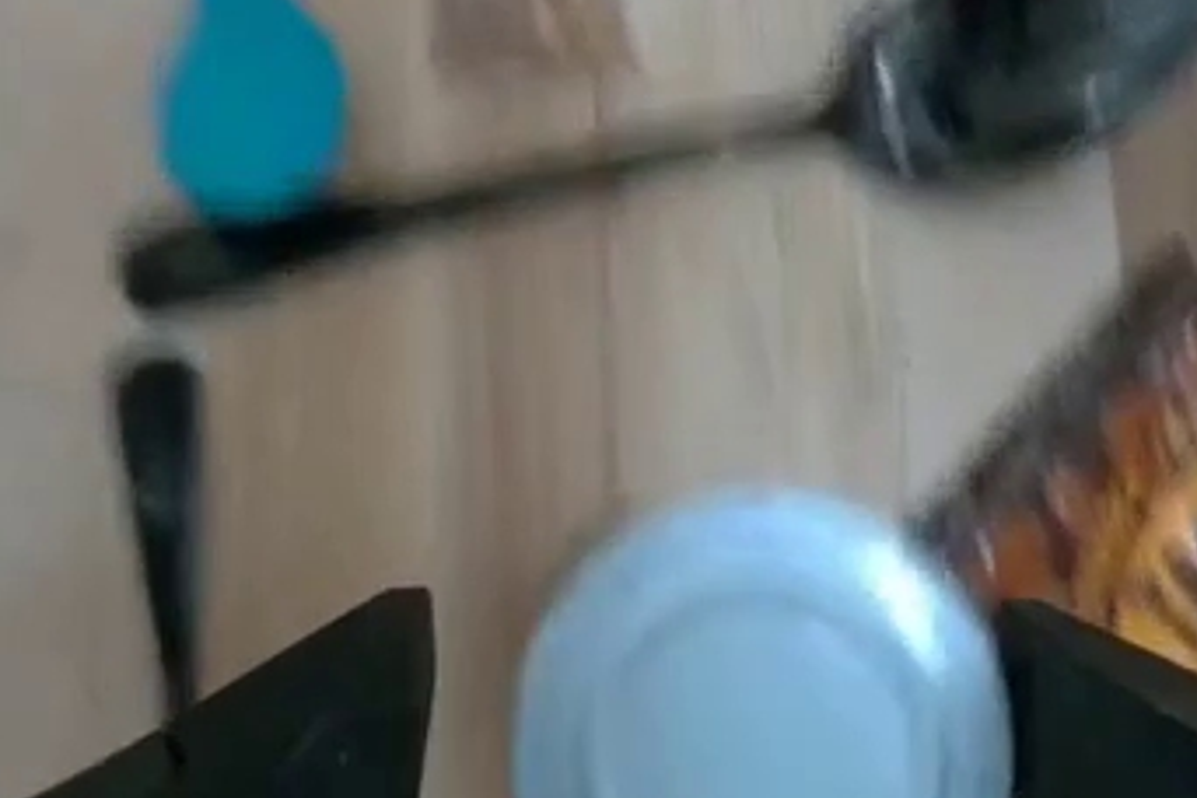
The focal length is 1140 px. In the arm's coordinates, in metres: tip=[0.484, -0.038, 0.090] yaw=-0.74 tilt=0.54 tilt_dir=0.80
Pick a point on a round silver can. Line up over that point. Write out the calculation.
Round silver can: pixel (761, 740)
Spot straight below the gripper: (722, 647)
Error right in the image ≈ 0.002 m
Error up in the image ≈ -0.008 m
Image right, in the arm's axes = (cos(yaw), sin(yaw)) = (cos(-0.74), sin(-0.74)) = (0.738, -0.674)
Image up, in the arm's axes = (-sin(yaw), cos(yaw)) = (0.674, 0.738)
Move = error right × image right + error up × image up = 0.002 × (0.738, -0.674) + (-0.008) × (0.674, 0.738) = (-0.004, -0.007) m
Goal = tip + move = (0.484, -0.038) + (-0.004, -0.007) = (0.480, -0.045) m
Length of the move = √((-0.004)² + (-0.007)²) = 0.008 m
Lined up before moving (within 0.02 m)? 0.008 < 0.02, so yes
